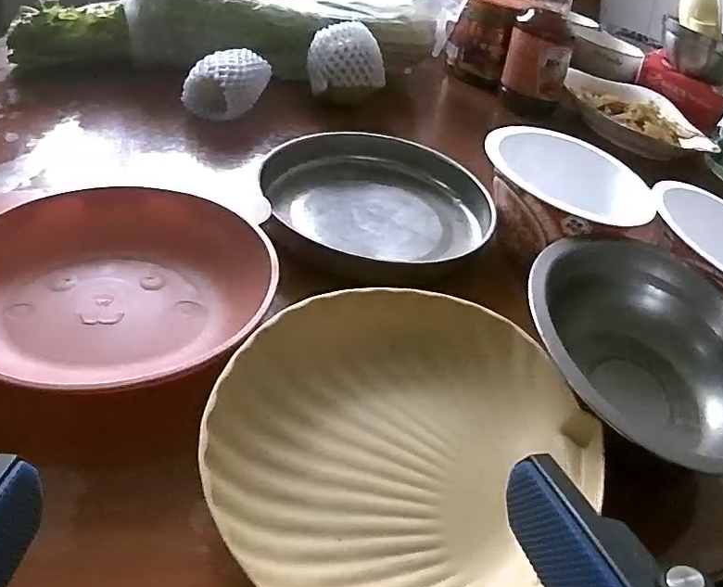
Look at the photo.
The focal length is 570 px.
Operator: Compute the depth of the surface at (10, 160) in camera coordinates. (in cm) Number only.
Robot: 33.0
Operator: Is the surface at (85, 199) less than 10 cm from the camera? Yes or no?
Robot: no
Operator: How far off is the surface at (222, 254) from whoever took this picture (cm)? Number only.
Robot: 26.2
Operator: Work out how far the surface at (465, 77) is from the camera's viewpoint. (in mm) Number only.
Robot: 558
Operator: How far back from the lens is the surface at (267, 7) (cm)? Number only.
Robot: 42.9
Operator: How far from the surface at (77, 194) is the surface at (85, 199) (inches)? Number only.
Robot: 0.2
